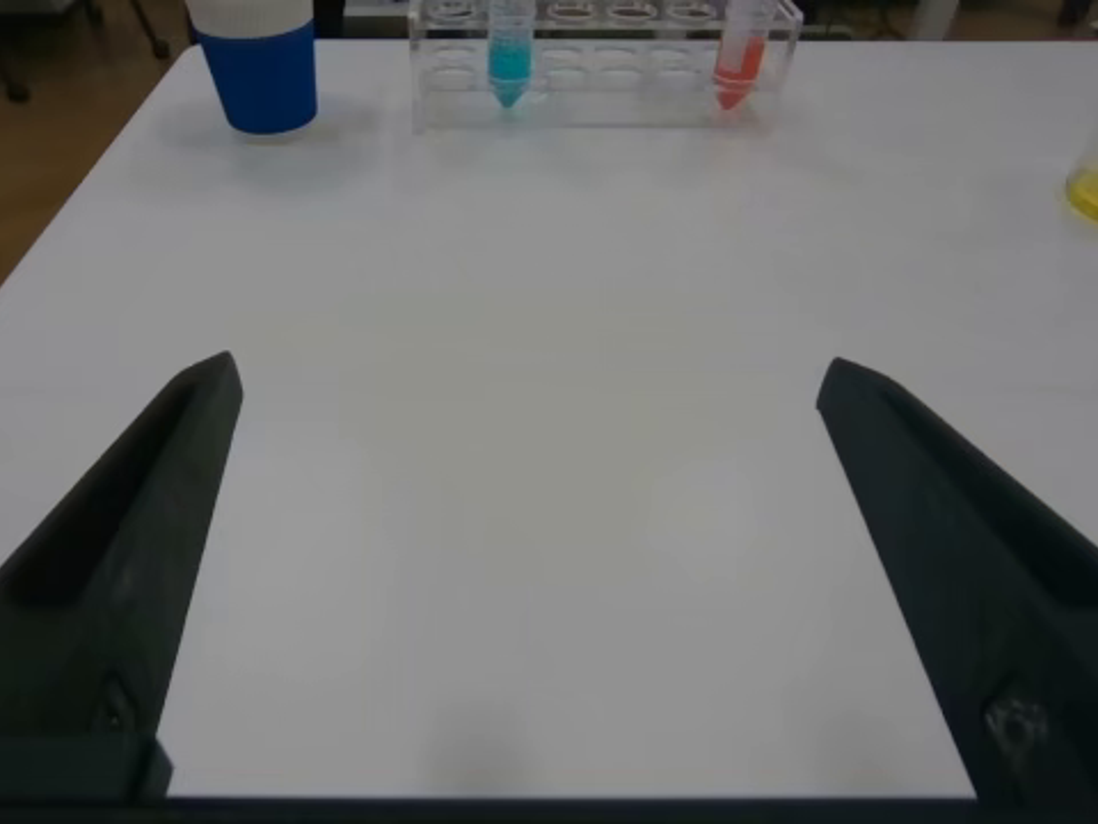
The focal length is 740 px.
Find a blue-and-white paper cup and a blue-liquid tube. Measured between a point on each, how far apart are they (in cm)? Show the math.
Blue-and-white paper cup: pixel (252, 33), depth ≈ 42.2 cm
Blue-liquid tube: pixel (508, 53), depth ≈ 45.5 cm
Gap across the image ≈ 14.9 cm
Depth gap = 45.5 - 42.2 = 3.3 cm
Straight-line distance = √(gap across the image² + depth gap²) = √(14.9² + 3.3²) = 15.3 cm
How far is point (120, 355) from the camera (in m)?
0.334
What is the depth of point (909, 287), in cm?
37.2
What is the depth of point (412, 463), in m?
0.292
